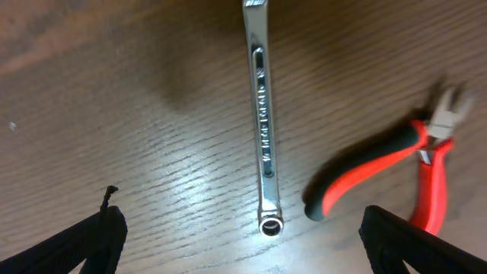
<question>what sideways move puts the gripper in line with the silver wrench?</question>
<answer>1.9cm right.</answer>
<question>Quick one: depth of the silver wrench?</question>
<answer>About 15.9cm.</answer>
